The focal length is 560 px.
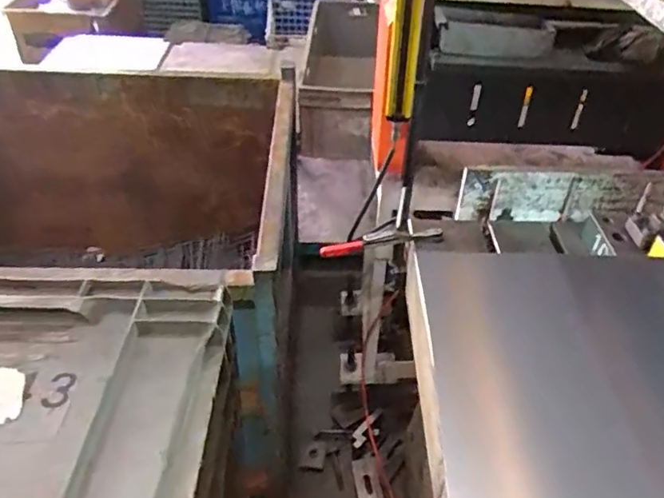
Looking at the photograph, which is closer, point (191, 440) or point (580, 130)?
point (191, 440)

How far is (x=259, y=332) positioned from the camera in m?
1.24

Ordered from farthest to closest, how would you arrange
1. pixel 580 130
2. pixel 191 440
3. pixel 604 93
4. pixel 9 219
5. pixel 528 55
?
pixel 9 219 → pixel 580 130 → pixel 604 93 → pixel 528 55 → pixel 191 440

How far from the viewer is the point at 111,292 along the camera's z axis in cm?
57.3

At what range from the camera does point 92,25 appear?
237.4 cm

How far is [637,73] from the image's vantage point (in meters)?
1.17

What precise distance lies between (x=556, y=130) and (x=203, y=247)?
1.34 m

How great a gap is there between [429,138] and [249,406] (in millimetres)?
811

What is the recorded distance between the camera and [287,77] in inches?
77.08

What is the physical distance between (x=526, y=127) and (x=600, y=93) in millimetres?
210

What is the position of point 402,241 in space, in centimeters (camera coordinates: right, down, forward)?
(14.9, -1.5, 117.2)

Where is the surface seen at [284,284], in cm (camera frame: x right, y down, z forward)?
(-9.9, 7.3, 117.9)

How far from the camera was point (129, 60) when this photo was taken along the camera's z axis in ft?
7.86

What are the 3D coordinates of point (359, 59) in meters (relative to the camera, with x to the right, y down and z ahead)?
(0.116, -0.800, 2.353)

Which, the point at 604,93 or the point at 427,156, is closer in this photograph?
the point at 604,93

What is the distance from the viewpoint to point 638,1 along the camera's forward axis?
551 millimetres

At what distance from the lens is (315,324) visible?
7.676 ft

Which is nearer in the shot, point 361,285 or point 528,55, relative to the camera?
point 528,55

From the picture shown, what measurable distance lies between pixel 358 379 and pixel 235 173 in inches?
33.45

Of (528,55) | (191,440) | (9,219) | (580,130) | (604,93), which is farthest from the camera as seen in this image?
(9,219)

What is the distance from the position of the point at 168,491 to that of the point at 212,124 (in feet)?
5.23

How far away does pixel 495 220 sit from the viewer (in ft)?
4.19

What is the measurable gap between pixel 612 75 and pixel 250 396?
1.11 meters
